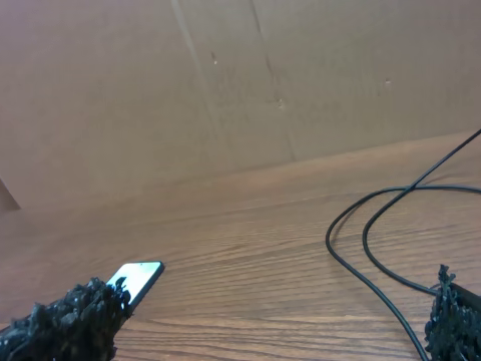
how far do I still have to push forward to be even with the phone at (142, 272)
27.9 centimeters.

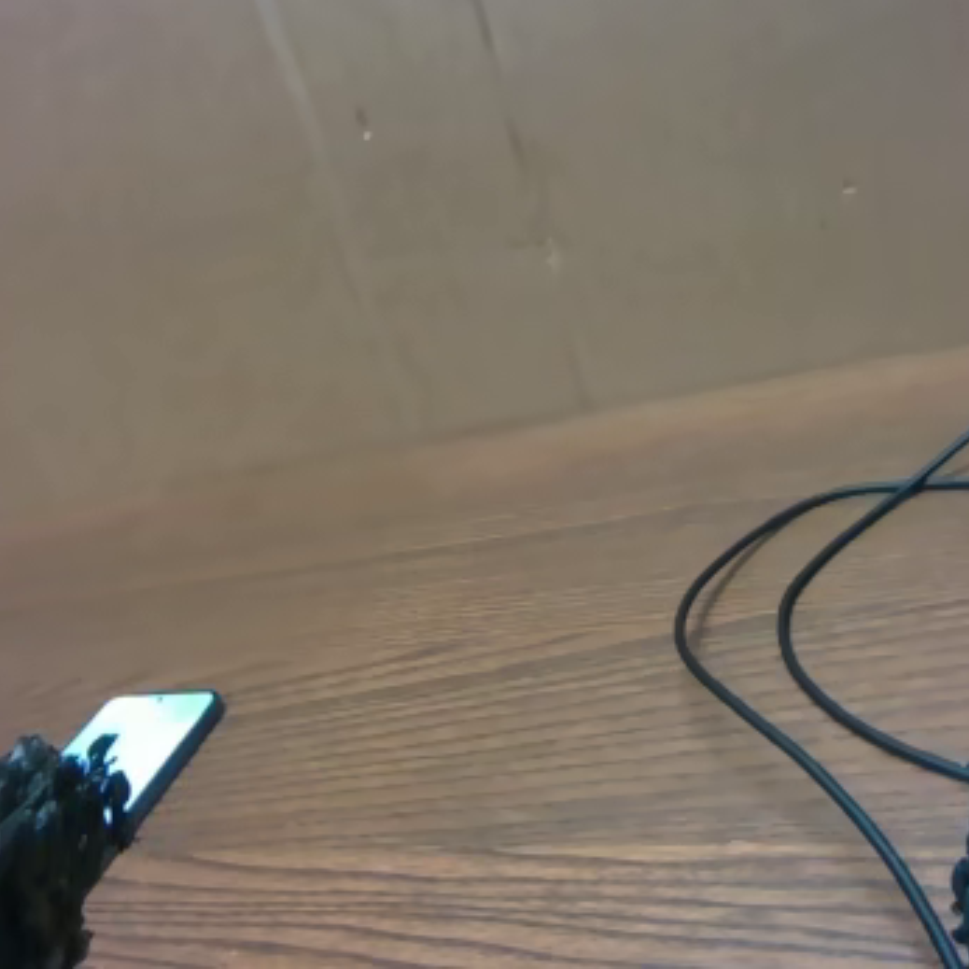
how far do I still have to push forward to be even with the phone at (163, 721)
27.9 centimeters.

